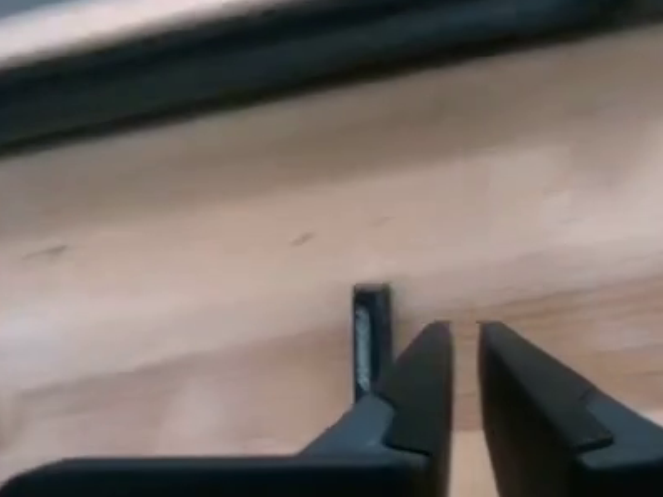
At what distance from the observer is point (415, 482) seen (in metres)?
0.033

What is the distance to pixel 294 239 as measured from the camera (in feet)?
0.553

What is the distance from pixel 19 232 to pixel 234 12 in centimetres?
10.2

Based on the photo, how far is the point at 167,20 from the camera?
0.576ft

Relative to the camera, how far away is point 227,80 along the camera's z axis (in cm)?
16.8

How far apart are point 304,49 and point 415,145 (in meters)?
0.042

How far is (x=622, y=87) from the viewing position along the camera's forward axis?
0.472 feet

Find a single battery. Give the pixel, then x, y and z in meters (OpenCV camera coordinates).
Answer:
(369, 334), at (0.012, 0.025, 0.158)

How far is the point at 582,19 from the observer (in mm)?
135

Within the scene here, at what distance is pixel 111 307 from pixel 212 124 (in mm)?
66

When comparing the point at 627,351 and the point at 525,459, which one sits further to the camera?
the point at 627,351

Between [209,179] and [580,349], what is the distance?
12.3 centimetres

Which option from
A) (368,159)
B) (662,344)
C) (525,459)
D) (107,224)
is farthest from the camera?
(107,224)

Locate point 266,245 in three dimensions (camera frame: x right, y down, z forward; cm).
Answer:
(-1.9, -0.1, 17.1)

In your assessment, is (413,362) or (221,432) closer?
(413,362)

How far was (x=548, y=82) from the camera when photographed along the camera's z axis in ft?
0.493

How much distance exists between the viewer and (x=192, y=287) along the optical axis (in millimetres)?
177

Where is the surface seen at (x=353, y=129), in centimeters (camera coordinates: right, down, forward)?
(0.7, -3.6, 16.6)
